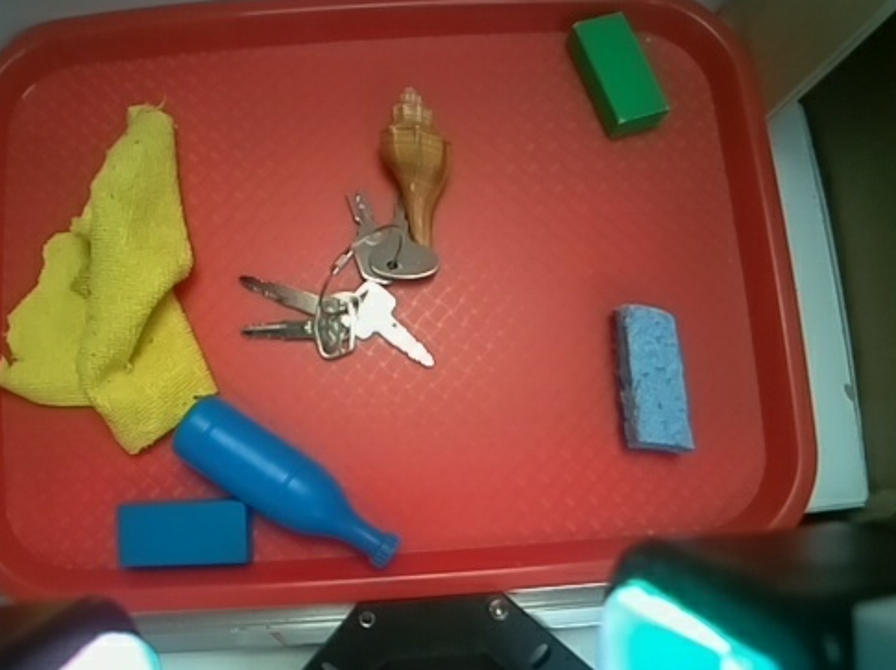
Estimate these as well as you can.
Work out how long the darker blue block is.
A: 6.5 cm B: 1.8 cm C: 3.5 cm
A
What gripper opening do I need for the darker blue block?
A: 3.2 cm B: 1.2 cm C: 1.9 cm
A
